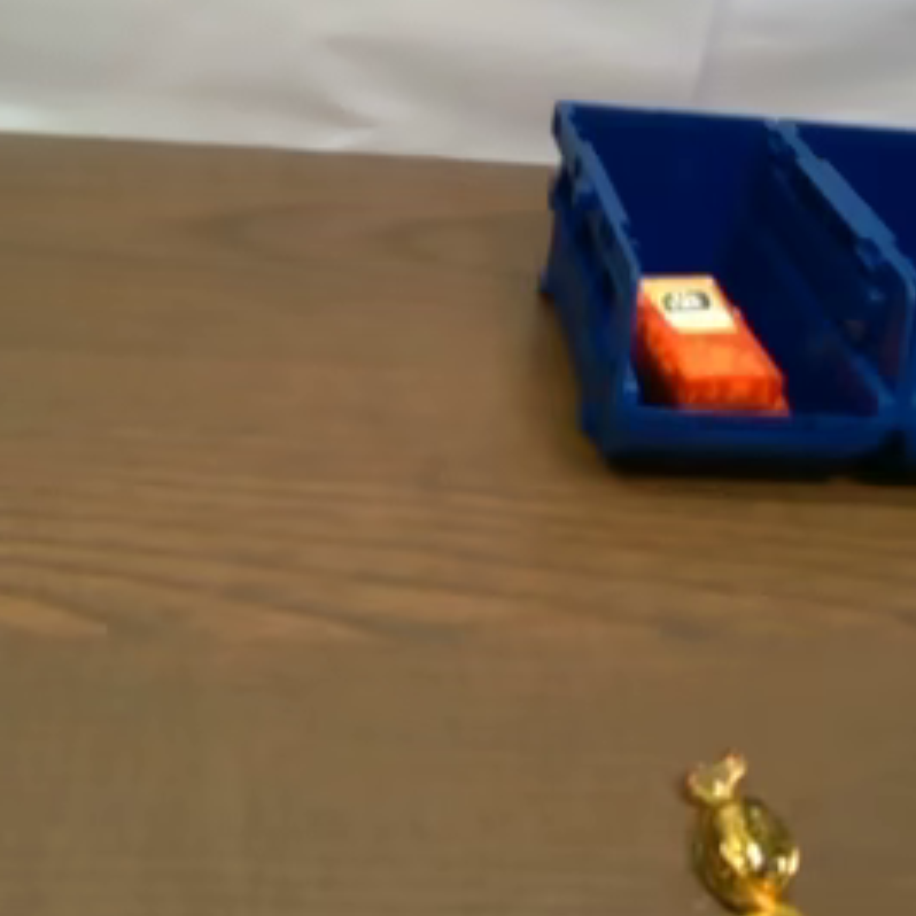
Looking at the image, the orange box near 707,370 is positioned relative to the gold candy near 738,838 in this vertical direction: up.
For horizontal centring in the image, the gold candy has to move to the left.
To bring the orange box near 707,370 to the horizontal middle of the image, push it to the left.
